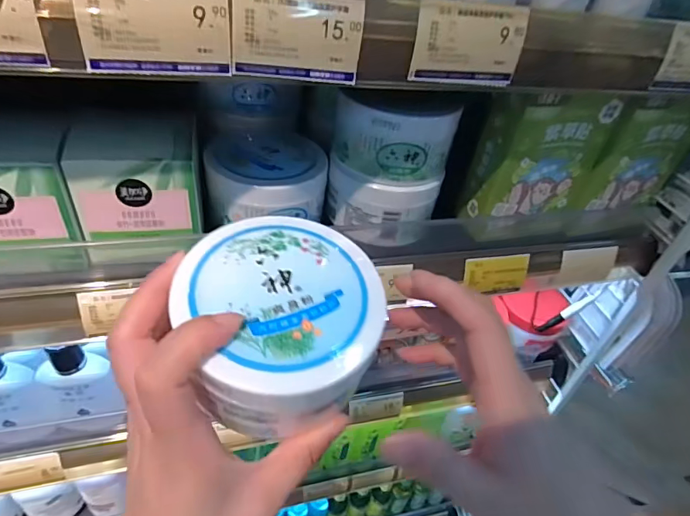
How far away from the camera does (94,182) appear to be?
0.275 meters

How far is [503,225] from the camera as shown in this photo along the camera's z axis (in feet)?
1.276

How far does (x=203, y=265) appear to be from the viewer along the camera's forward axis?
200mm

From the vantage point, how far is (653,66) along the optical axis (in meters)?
0.291

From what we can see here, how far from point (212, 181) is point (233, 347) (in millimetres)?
191

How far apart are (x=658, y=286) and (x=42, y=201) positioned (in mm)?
550

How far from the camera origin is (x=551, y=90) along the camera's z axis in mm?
311

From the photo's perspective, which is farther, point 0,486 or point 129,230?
point 0,486

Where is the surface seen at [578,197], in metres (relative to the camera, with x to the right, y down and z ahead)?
(0.211, -0.055, 0.399)

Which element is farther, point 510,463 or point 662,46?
point 662,46

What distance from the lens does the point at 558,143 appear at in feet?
1.146

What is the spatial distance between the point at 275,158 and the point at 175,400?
22.1 cm

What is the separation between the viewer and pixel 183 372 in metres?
0.164

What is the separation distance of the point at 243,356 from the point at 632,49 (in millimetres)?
308

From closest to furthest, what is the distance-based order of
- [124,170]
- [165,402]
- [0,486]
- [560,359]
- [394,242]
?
[165,402] → [124,170] → [394,242] → [0,486] → [560,359]

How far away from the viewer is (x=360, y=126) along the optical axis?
316mm

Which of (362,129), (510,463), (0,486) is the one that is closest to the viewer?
(510,463)

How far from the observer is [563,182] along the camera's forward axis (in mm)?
384

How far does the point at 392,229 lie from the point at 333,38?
16.5 centimetres

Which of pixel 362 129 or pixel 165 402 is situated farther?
pixel 362 129

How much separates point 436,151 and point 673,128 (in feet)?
0.686

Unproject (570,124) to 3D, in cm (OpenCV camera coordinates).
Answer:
(17.3, -10.2, 34.0)

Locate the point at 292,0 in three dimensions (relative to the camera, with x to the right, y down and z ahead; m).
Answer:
(-0.025, -0.125, 0.214)
